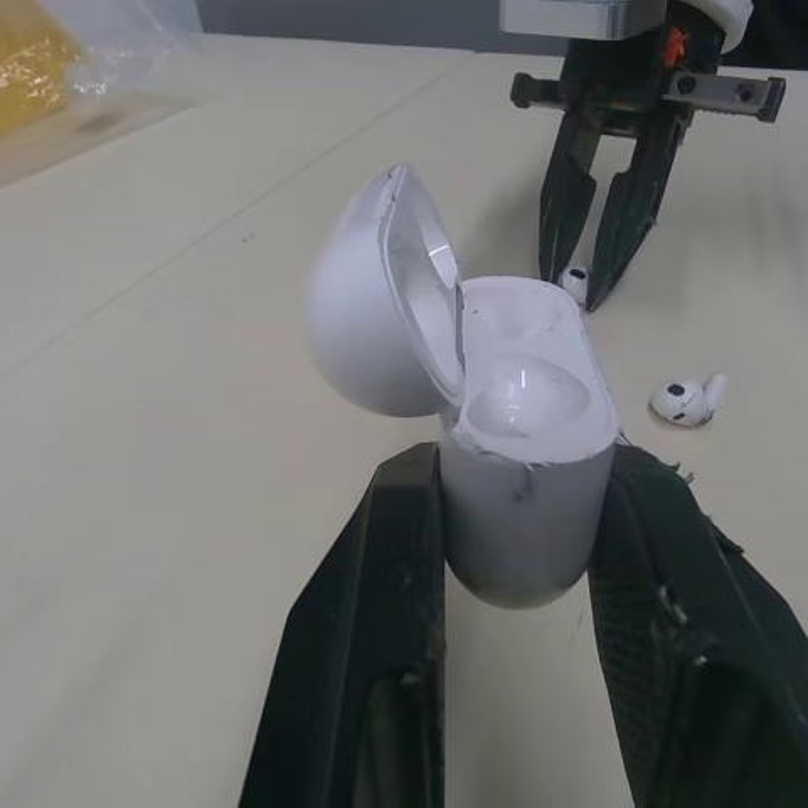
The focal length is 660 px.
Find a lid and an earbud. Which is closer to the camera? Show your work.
Lid: pixel (384, 298), depth ~ 6.9 cm
Earbud: pixel (680, 403), depth ~ 22.1 cm
Comparison: 6.9 < 22.1
Closer: lid
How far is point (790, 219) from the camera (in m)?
0.331
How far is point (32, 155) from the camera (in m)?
0.429
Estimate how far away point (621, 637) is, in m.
0.072
